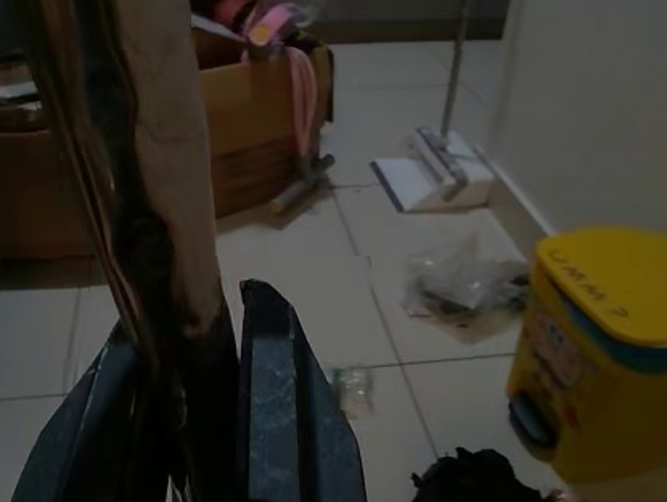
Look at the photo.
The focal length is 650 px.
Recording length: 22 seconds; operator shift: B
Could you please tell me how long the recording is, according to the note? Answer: 22 seconds
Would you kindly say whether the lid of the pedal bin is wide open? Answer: No, it's closed
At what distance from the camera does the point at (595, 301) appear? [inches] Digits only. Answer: 31.5
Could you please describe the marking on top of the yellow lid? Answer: Dark handwritten lettering
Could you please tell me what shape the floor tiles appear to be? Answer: Rectangular, with straight edges
